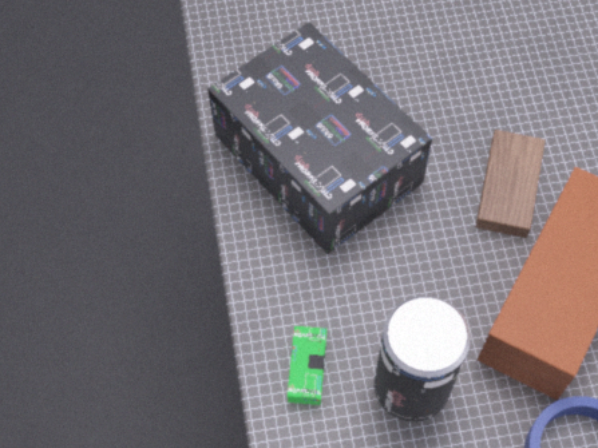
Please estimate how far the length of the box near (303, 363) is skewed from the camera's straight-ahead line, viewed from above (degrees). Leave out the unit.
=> 7
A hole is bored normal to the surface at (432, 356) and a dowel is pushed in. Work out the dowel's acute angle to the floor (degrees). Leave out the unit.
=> 90
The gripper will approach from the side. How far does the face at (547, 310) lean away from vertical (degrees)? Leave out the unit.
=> 90
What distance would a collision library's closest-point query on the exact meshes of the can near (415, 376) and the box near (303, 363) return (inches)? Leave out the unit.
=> 1.7
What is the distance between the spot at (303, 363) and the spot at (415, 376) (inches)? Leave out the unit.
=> 5.4
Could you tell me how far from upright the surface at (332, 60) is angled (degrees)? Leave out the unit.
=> 90
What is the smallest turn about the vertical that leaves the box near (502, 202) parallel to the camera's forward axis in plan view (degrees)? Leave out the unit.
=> 15
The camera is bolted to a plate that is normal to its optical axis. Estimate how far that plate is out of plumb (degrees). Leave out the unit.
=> 61
